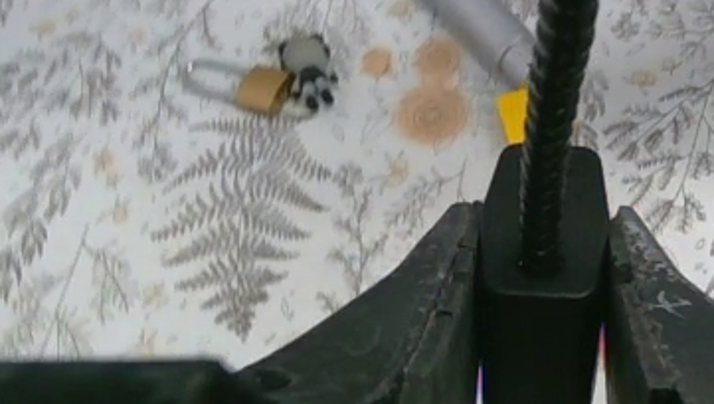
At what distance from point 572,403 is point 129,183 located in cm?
45.4

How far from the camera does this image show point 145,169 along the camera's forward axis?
21.57 inches

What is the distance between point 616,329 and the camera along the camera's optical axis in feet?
0.345

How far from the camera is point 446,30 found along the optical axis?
1.781 ft

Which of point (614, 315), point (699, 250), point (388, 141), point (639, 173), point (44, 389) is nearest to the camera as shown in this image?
point (44, 389)

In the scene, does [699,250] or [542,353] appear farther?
[699,250]

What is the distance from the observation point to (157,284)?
0.508 metres

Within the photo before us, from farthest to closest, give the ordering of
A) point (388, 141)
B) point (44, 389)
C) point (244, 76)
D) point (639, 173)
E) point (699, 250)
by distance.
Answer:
point (244, 76)
point (388, 141)
point (639, 173)
point (699, 250)
point (44, 389)

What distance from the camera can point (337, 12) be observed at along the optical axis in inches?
22.50

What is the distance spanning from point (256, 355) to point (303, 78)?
0.551 feet

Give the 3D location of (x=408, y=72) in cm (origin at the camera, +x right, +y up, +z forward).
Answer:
(3.3, 8.1, 53.4)

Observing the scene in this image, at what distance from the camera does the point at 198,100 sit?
1.847 ft

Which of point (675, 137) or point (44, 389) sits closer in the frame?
point (44, 389)

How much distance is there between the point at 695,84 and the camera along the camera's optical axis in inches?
18.85

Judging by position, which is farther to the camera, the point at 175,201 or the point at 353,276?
the point at 175,201

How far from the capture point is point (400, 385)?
77 millimetres

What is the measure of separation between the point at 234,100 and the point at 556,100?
0.477m

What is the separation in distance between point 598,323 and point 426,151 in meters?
0.392

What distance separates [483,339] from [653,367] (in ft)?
0.138

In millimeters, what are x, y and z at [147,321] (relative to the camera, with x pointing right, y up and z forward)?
(-107, -62, 498)

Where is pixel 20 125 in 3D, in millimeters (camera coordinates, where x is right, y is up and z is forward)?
(-204, 50, 588)

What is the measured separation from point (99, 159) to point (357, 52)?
6.54 inches

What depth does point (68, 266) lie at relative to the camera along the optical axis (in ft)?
1.730
